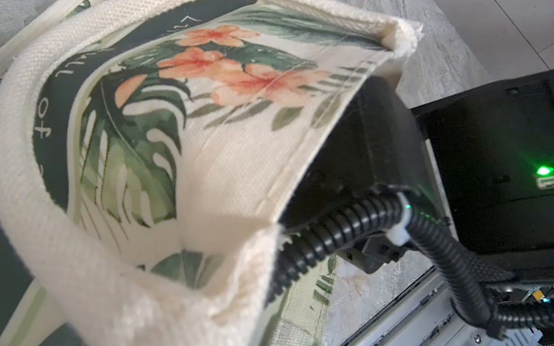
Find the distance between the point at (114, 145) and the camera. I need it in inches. 5.2 in
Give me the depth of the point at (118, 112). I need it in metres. 0.139 m
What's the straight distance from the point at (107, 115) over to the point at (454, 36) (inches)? 27.8 in
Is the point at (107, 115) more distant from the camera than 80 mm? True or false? true
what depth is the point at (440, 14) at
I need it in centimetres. 69.2 cm
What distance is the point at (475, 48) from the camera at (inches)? 30.4 in
